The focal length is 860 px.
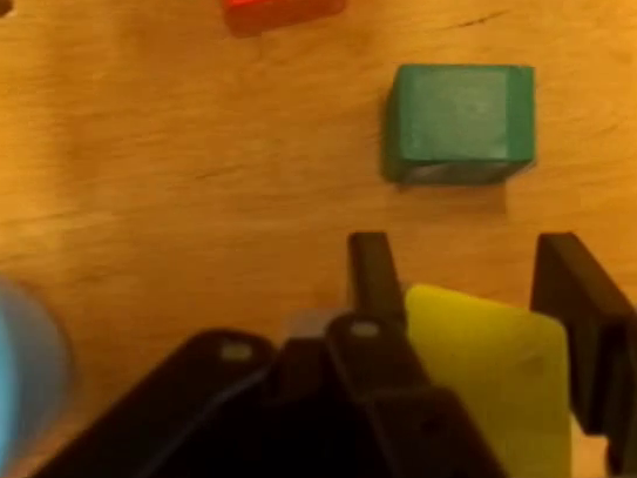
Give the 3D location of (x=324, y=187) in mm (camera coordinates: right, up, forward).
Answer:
(2, 16, 272)

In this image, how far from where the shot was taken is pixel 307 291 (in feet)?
0.887

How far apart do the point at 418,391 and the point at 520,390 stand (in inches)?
2.17

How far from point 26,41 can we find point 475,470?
231 mm

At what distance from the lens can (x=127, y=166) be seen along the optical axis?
272 mm

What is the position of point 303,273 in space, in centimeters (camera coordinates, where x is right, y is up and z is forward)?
(-0.5, -1.1, 27.1)

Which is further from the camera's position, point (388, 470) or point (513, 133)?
point (513, 133)

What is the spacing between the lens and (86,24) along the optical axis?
10.81 inches

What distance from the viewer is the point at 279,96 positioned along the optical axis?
274 mm

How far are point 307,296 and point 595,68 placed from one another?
0.118m

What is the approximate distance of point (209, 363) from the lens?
115 mm

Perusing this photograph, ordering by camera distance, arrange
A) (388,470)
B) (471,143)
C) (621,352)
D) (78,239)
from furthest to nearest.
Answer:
(78,239)
(471,143)
(621,352)
(388,470)

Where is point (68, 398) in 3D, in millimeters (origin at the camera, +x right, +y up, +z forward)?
(-73, -47, 254)

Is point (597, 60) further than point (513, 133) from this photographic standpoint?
Yes

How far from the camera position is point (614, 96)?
0.906ft

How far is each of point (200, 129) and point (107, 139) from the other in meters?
0.029

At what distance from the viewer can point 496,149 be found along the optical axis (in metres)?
0.234

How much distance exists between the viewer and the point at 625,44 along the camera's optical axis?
0.277 meters

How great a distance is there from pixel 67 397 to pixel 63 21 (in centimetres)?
11.8

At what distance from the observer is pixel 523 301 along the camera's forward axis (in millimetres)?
271

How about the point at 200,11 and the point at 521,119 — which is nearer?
the point at 521,119

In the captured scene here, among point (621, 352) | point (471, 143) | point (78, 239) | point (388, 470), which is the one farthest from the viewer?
point (78, 239)

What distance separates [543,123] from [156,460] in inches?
8.24
